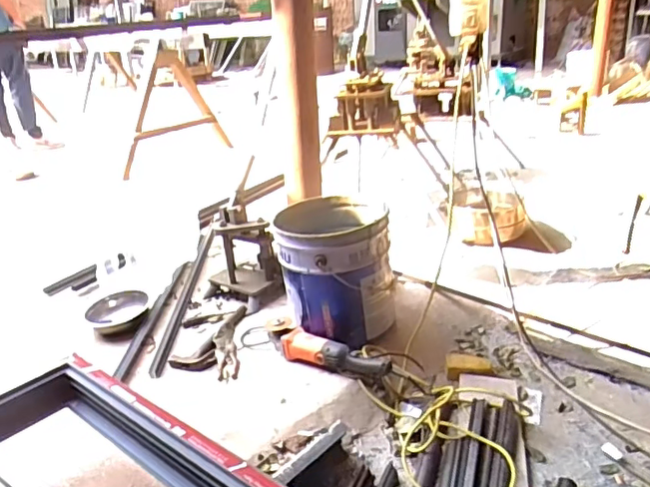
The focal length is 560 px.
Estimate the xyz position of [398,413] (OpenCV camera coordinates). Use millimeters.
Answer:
(161, 372, 1229)

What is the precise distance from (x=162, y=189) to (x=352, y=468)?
6.690 feet

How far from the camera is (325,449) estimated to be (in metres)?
1.054

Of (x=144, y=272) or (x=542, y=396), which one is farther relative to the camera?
(x=144, y=272)

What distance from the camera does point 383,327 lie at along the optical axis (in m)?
1.382

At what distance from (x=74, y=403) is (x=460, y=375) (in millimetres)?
846

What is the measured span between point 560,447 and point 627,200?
1.381 m

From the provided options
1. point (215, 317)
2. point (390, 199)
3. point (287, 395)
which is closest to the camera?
point (287, 395)

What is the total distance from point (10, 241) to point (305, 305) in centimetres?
146.8

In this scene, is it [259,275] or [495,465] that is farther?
[259,275]

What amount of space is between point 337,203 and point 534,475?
761mm

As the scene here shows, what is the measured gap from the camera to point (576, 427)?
1213 mm

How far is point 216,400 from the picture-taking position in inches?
49.08

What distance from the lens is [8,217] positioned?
245.2cm

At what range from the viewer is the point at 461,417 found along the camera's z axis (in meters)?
1.208

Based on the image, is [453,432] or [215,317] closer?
[453,432]

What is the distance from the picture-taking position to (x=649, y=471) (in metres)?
1.115

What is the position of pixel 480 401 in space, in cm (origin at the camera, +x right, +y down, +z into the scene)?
(33.8, 34.4, 122.8)

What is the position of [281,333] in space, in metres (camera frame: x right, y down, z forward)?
(-0.107, 0.220, 1.364)

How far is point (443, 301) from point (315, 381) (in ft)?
1.690

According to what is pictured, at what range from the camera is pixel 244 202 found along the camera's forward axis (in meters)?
1.602

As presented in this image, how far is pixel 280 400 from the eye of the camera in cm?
121.9

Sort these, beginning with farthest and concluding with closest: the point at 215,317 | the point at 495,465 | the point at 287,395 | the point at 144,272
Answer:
the point at 144,272
the point at 215,317
the point at 287,395
the point at 495,465
